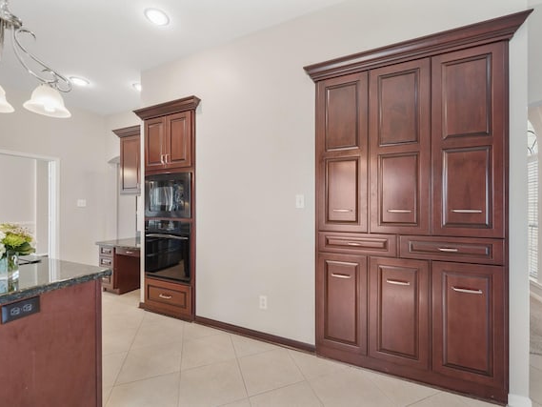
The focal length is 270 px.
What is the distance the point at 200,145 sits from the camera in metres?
3.03

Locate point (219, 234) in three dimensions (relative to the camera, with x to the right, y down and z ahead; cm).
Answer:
(-54, 34, 291)

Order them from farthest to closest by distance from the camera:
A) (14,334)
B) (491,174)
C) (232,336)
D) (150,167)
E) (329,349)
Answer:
(150,167) → (232,336) → (329,349) → (491,174) → (14,334)

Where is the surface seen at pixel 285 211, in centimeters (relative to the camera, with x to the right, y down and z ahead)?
(14, 7, 251)

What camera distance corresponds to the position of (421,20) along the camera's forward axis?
78.3 inches

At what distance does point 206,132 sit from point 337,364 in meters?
2.56

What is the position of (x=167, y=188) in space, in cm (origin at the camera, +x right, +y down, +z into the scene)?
(-123, -18, 326)

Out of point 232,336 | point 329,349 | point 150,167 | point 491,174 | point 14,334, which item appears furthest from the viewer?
point 150,167

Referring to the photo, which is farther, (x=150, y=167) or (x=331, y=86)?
(x=150, y=167)

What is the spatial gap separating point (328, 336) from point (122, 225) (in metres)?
4.57

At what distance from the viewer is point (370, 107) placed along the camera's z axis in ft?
6.93

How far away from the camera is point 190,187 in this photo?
3.08 meters

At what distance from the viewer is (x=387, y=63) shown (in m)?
2.04

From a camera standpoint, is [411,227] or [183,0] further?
[183,0]

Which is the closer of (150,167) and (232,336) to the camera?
(232,336)

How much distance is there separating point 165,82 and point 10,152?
270cm

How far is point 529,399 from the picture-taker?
1.69 metres

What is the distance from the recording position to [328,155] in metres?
2.27

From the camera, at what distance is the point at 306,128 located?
94.4 inches

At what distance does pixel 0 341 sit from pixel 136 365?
122cm

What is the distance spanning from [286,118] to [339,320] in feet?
5.98

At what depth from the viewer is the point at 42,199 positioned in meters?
5.94

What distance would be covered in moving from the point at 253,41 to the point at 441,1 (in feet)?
5.33
